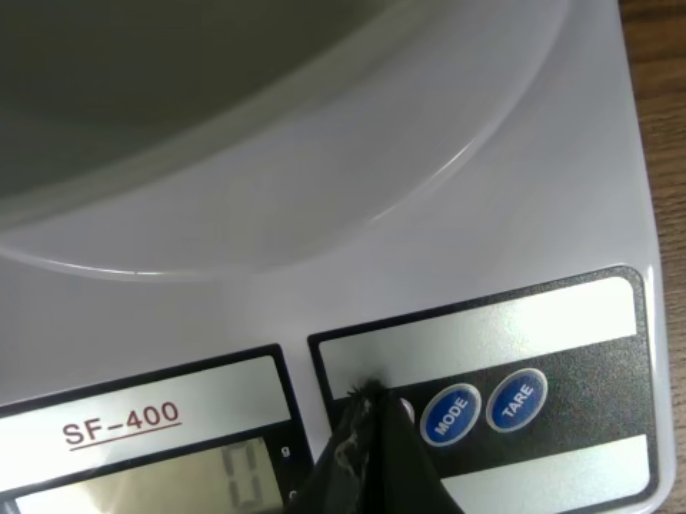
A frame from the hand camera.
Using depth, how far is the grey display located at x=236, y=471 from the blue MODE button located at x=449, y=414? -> Approximately 0.046 meters
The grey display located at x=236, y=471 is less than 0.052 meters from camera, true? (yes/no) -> No
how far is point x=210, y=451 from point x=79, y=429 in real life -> Approximately 0.026 meters
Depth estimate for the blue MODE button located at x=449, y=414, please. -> Approximately 0.096 meters
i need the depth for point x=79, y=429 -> Approximately 0.097 meters
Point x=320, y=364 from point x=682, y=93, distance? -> Approximately 0.109 meters
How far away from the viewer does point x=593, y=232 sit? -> Approximately 0.089 meters
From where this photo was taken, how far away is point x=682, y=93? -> Approximately 0.107 meters
